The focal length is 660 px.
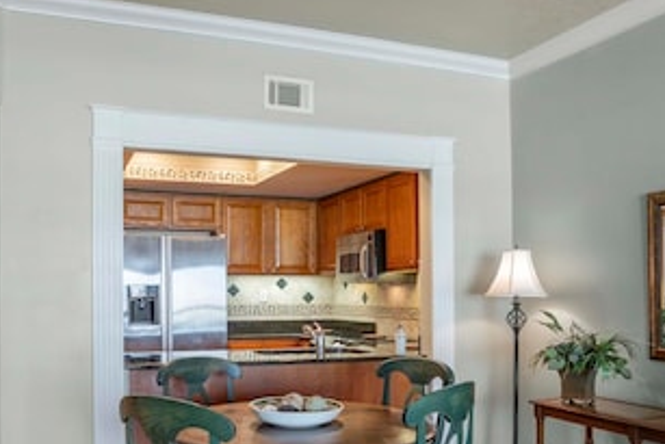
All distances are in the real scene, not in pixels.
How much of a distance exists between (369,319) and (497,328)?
2363mm

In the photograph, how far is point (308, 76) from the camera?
3.80 metres

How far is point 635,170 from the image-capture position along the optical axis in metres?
3.42

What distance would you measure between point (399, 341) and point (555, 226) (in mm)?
1234

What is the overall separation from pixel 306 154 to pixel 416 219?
54.3 inches

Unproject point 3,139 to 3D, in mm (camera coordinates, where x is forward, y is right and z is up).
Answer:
(3158, -1608, 393)

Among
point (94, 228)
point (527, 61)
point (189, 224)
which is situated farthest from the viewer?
point (189, 224)

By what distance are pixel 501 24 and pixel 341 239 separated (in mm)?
2684

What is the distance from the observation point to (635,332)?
11.0ft

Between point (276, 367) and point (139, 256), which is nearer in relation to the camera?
point (276, 367)

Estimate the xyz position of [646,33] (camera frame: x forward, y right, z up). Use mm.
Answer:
(3429, 1534, 909)

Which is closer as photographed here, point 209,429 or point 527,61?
point 209,429

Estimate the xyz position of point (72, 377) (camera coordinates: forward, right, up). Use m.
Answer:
(3.17, -1.31, -0.79)

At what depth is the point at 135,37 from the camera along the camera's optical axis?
11.3 feet

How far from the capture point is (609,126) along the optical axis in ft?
11.8

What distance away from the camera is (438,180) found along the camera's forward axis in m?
4.08

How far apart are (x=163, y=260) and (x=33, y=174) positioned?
2157 mm

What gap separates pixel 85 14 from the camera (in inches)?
131

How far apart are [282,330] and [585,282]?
384 centimetres

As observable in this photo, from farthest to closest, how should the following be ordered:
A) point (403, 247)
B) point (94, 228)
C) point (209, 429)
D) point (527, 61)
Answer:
point (403, 247) → point (527, 61) → point (94, 228) → point (209, 429)

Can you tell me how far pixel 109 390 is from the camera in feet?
10.6

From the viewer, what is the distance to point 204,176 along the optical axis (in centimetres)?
592

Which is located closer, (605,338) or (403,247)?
(605,338)
